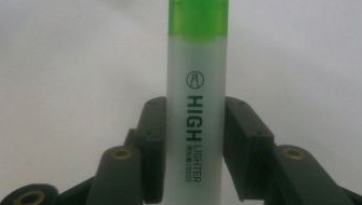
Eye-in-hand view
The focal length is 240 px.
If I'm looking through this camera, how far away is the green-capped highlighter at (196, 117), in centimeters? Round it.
9 centimeters.

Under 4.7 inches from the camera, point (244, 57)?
No.

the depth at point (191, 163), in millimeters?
89 millimeters.

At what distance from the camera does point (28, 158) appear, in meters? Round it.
0.18 meters.

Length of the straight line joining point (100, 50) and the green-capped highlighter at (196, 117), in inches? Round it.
7 inches.

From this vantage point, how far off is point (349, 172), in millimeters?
170 millimeters.

